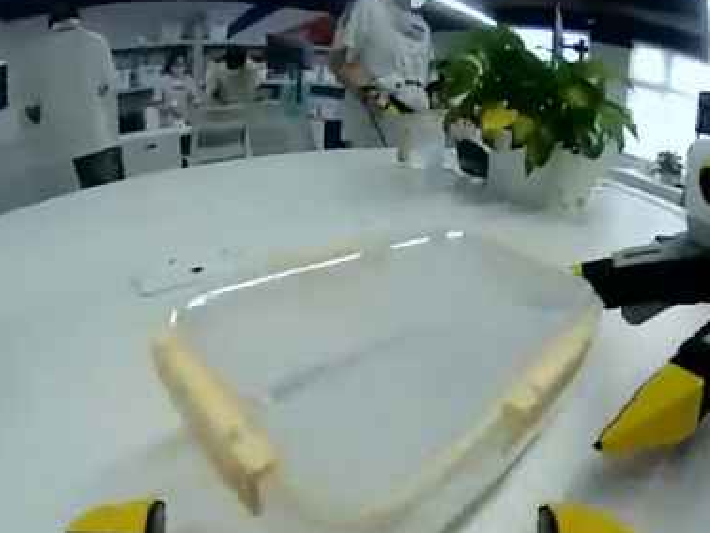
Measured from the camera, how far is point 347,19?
4.251 ft

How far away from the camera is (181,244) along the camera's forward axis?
39.3cm

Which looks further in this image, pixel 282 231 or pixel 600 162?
pixel 600 162

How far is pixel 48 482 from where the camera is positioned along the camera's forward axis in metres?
0.124

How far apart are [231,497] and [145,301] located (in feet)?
0.636

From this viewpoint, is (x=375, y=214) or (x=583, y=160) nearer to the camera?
(x=375, y=214)

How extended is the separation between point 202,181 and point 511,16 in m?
5.836

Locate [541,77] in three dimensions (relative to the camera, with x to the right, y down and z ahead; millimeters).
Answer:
(293, -312, 544)

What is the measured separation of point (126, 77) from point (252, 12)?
1.881 meters

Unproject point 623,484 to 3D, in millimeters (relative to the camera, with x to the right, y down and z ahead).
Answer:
(132, 101, 142)

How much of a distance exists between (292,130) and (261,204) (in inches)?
91.84

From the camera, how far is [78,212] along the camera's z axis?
0.542m

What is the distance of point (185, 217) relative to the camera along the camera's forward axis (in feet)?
1.591

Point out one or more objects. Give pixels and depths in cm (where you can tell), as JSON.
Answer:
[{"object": "potted plant", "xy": [535, 86], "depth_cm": 55.2}, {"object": "clear plastic container", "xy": [379, 374]}]

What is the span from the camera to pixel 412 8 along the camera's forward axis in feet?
4.181

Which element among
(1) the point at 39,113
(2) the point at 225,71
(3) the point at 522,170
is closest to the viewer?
(3) the point at 522,170

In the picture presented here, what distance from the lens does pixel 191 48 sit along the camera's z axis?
4.257 m

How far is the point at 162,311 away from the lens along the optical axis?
0.269 m
